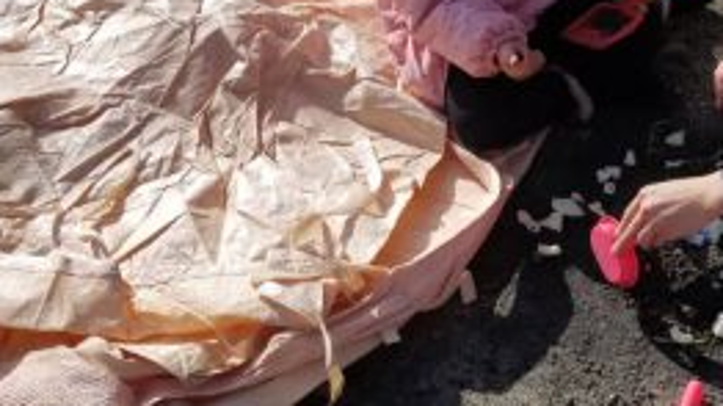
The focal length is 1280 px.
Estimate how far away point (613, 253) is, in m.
2.76
